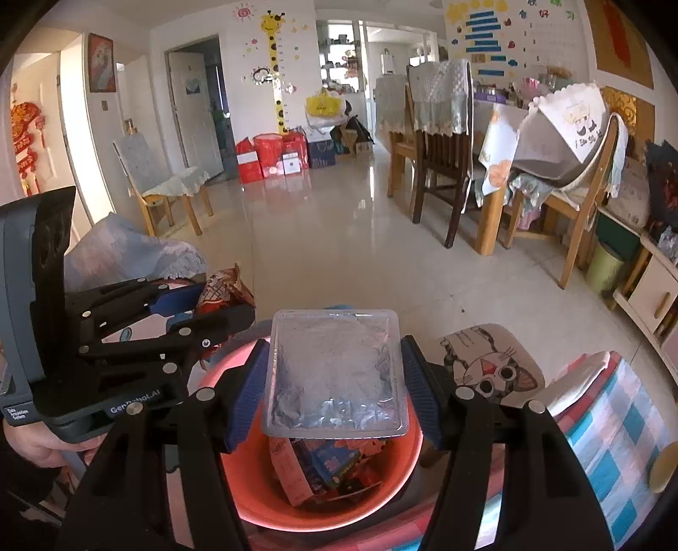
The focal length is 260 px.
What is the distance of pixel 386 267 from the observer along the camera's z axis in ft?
3.91

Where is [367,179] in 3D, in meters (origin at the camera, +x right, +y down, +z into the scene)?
(0.288, -0.890, 2.239)

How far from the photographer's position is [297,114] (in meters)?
2.50

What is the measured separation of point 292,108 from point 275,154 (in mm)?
631

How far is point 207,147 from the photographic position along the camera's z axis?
2.82 m

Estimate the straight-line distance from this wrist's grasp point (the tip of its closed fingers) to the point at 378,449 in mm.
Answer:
226

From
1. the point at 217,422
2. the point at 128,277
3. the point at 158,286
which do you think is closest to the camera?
the point at 217,422

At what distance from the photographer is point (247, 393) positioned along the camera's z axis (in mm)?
83

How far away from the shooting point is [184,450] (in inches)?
1.90

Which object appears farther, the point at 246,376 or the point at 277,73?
the point at 277,73

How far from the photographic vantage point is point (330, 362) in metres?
0.11

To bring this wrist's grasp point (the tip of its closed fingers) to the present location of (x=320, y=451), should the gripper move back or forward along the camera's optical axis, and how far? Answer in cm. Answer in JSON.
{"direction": "forward", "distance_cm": 15.2}

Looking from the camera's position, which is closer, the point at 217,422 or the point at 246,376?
the point at 217,422

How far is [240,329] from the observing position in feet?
0.48

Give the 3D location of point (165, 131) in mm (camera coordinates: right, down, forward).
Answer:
(-1873, -1600, 2072)

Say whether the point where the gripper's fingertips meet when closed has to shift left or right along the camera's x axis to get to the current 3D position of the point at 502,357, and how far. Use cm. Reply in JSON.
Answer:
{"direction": "right", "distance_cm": 36.2}

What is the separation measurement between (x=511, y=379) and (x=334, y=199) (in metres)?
1.75

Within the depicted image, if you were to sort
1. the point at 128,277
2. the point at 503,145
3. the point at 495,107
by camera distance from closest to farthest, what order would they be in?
the point at 128,277 → the point at 495,107 → the point at 503,145

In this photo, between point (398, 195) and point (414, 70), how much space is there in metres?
1.04

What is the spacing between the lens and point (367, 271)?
117.9cm

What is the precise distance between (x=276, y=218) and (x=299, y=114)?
1.61m

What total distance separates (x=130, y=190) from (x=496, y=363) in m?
2.18

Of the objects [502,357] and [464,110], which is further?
[464,110]

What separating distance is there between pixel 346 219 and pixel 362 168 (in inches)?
47.30

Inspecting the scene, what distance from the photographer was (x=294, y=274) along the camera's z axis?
121.8 centimetres

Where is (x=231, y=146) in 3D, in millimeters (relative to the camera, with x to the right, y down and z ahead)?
(-1466, -1839, 3126)

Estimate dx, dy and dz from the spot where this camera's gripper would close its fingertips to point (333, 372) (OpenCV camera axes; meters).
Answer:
(-0.002, 0.005, -0.022)
